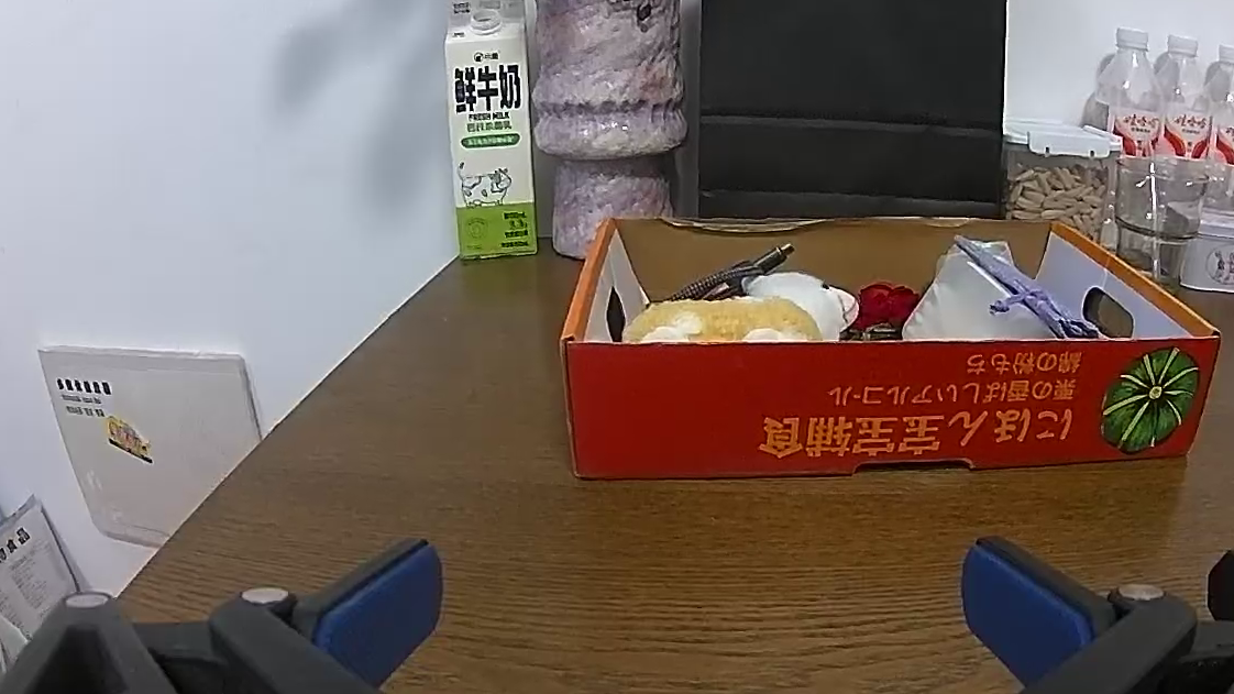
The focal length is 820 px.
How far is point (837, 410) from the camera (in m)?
0.370
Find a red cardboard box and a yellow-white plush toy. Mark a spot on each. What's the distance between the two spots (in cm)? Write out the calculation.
Red cardboard box: at (750, 407), depth: about 36.9 cm
Yellow-white plush toy: at (744, 318), depth: about 40.1 cm
Offset across the image: about 4.1 cm
Depth offset = 40.1 - 36.9 = 3.2 cm
Straight-line distance = sqrt(offset across the image^2 + depth offset^2) = sqrt(4.1^2 + 3.2^2) = 5.2 cm
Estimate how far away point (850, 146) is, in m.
0.665
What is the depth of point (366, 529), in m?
0.347
